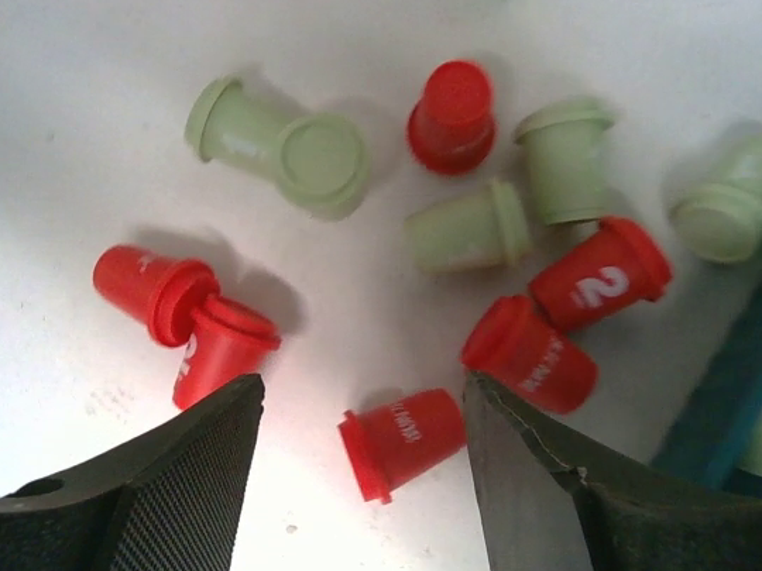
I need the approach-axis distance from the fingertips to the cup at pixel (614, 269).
0.058 m forward.

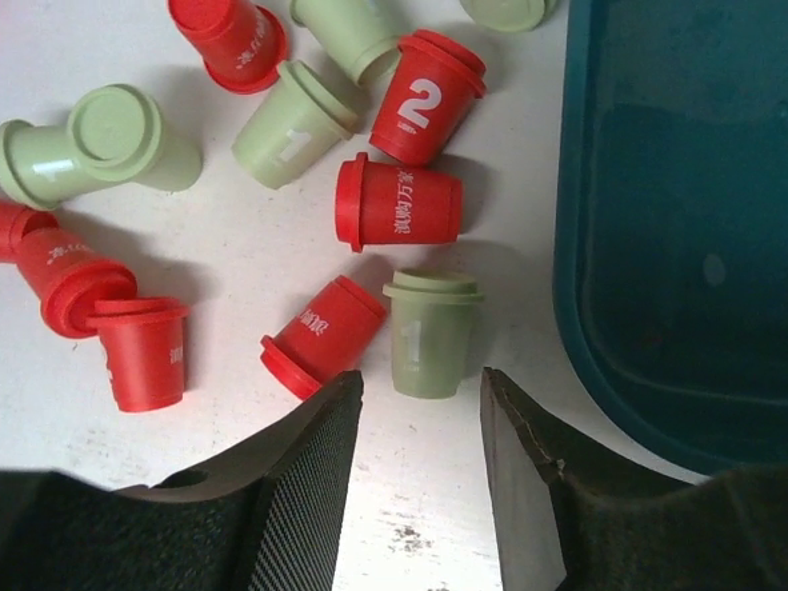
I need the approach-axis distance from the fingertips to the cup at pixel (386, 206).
0.066 m forward.

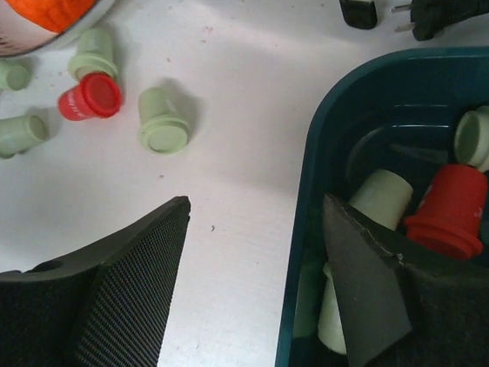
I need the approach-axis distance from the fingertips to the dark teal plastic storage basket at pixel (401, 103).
0.067 m forward.

